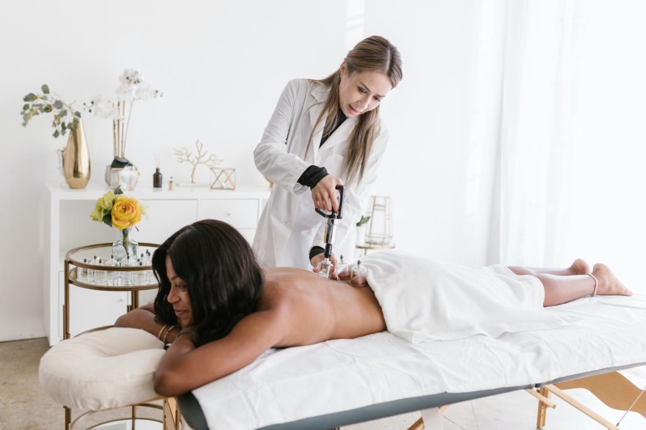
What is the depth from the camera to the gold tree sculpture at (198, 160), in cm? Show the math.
Opposite edges: (190, 183), (221, 159)
Physical span parallel to the image plane ≈ 23.0 cm
Span in the image = sqrt((221 - 190)^2 + (183 - 159)^2) = 39 px
Focal length ≈ 570 px
Distance from the camera = focal length * physical span / span in the image = 570 * 23.0 / 39 = 336.2 cm
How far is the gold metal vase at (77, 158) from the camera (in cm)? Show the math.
Opposite edges: (76, 118), (80, 189)
Physical span parallel to the image plane ≈ 35.2 cm
Span in the image = sqrt((80 - 76)^2 + (189 - 118)^2) = 71 px
Distance from the camera = focal length * physical span / span in the image = 570 * 35.2 / 71 = 282.6 cm
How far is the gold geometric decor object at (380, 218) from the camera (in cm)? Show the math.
Opposite edges: (379, 195), (378, 246)
Physical span parallel to the image plane ≈ 34.2 cm
Span in the image = sqrt((379 - 378)^2 + (246 - 195)^2) = 51 px
Distance from the camera = focal length * physical span / span in the image = 570 * 34.2 / 51 = 382.2 cm
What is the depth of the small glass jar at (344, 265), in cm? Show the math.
Opposite edges: (342, 254), (341, 280)
Physical span parallel to the image plane ≈ 7.6 cm
Span in the image = sqrt((342 - 341)^2 + (280 - 254)^2) = 26 px
Distance from the camera = focal length * physical span / span in the image = 570 * 7.6 / 26 = 166.6 cm
